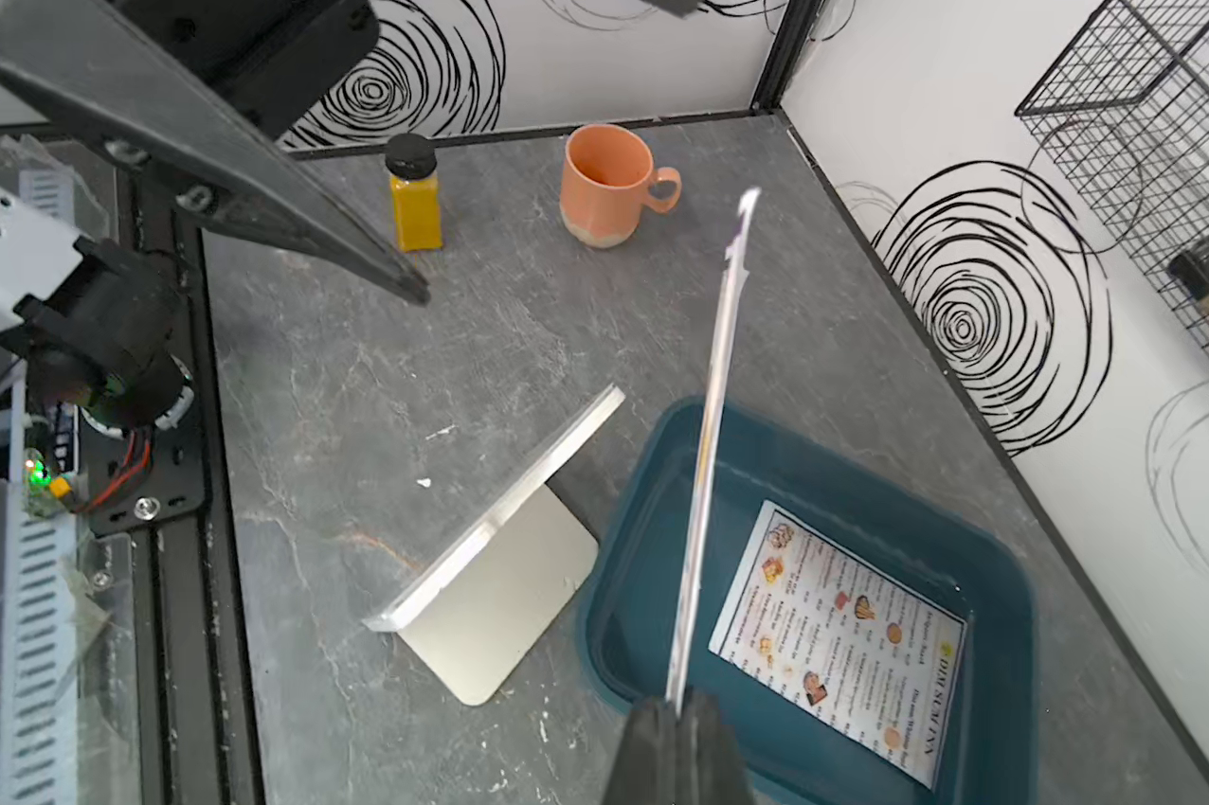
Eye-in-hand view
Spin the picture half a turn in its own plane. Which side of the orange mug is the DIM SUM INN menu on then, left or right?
Left

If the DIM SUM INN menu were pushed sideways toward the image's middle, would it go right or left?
Left

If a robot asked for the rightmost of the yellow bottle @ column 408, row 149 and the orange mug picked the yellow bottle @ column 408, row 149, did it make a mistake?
Yes

